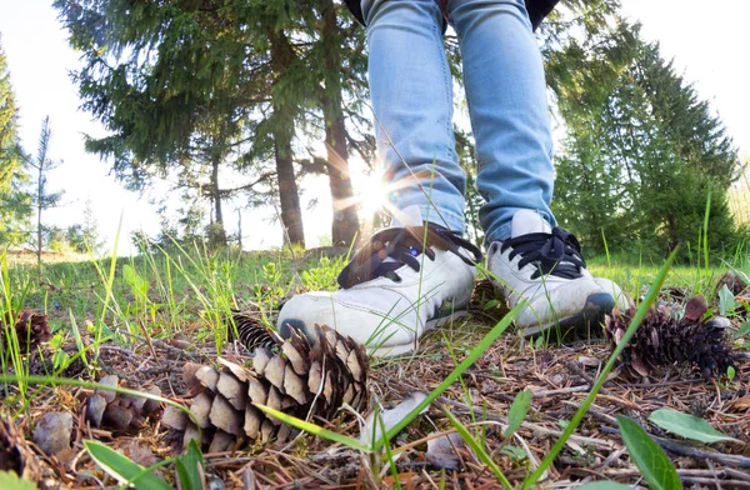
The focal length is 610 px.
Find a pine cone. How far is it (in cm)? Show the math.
Position in the image: (273, 386)
Edges: (163, 421), (365, 356)
Size in pixels = sqrt((365 - 163)^2 + (421 - 356)^2) = 212 px
Actual size ≈ 10.7 cm
Distance from the camera = focal length * actual size / size in pixels = 610 * 10.7 / 212 = 30.8 cm
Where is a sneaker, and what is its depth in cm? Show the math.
Position in the image: (393, 289)
Edges: (283, 334), (480, 254)
Size in pixels = sqrt((480 - 283)^2 + (334 - 254)^2) = 213 px
Actual size ≈ 16.8 cm
Distance from the camera = focal length * actual size / size in pixels = 610 * 16.8 / 213 = 48.1 cm
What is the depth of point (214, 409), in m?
0.285
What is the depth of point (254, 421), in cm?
29.0
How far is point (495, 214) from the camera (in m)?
0.574
